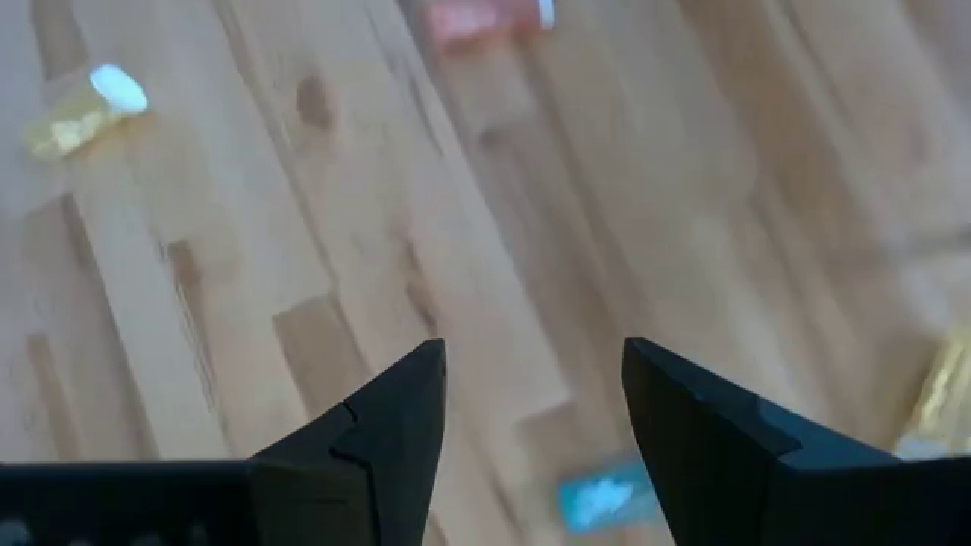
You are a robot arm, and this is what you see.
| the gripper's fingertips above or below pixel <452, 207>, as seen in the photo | Below |
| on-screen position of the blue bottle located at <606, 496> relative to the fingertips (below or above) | Below |
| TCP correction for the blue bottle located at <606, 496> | Right 42 mm and down 125 mm |
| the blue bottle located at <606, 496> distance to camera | 232 mm |
